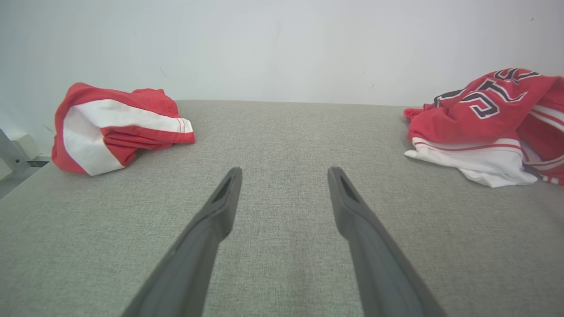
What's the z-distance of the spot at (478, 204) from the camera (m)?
0.217 meters

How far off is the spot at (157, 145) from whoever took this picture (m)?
0.280 meters

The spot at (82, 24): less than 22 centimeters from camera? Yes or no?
No

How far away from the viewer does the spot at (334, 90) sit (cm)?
60.2 centimeters

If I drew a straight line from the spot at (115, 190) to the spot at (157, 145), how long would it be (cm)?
7.6 centimeters

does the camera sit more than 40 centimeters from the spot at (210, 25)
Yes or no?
Yes

